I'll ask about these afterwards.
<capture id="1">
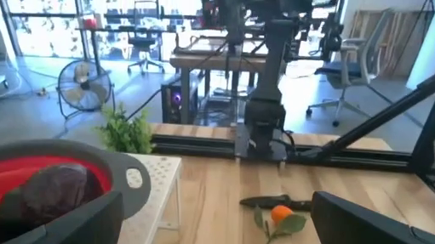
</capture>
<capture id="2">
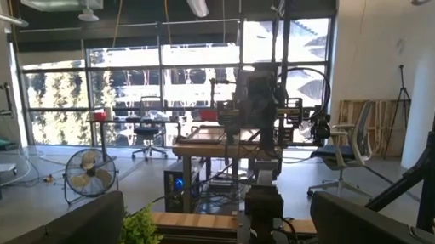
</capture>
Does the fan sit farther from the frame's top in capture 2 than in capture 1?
Yes

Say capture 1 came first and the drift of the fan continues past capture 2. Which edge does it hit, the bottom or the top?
The bottom

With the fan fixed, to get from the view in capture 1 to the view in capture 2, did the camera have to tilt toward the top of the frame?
Yes

